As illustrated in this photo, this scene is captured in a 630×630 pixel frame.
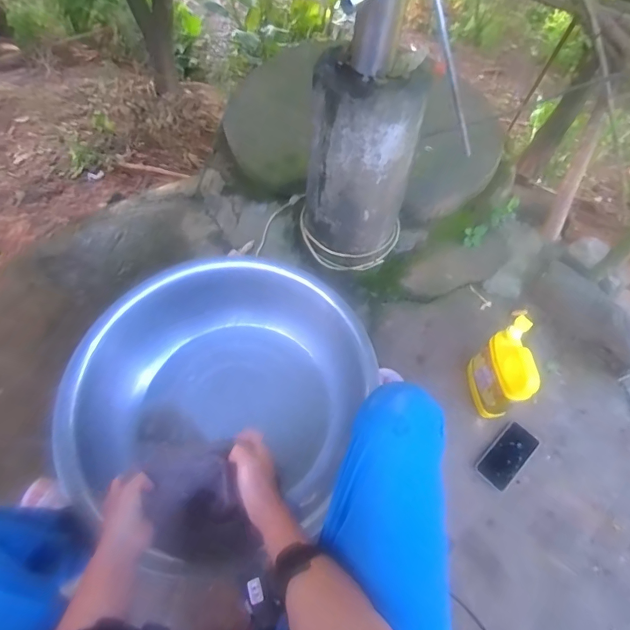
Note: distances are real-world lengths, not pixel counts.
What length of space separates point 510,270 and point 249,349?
75.4 centimetres

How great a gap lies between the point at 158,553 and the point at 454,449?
0.67 m

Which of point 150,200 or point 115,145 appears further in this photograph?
point 115,145

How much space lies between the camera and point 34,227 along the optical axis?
5.376 ft

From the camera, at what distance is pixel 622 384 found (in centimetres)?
102.4

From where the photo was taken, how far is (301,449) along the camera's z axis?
3.238 ft

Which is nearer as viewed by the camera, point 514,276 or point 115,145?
point 514,276

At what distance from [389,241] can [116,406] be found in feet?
2.50

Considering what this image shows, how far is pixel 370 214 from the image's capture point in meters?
0.98

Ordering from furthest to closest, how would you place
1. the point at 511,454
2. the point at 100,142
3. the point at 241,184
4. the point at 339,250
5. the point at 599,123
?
the point at 100,142, the point at 599,123, the point at 241,184, the point at 339,250, the point at 511,454

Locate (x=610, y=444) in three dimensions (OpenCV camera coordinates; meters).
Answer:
(0.691, 0.302, 0.976)

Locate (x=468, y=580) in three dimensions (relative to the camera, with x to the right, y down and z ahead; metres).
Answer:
(0.310, 0.536, 0.843)

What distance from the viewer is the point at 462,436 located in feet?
3.18

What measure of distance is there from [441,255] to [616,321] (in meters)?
0.45

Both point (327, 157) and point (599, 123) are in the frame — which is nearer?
point (327, 157)

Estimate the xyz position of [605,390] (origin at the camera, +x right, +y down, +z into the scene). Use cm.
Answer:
(71.1, 18.5, 102.2)

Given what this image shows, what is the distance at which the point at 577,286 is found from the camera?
40.44 inches

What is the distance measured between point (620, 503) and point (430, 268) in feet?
2.26

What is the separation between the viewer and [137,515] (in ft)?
1.81

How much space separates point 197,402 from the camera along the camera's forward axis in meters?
1.02

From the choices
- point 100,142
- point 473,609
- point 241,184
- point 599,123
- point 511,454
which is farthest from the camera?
point 100,142

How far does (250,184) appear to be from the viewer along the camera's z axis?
4.033 ft

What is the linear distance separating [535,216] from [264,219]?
1.37 m
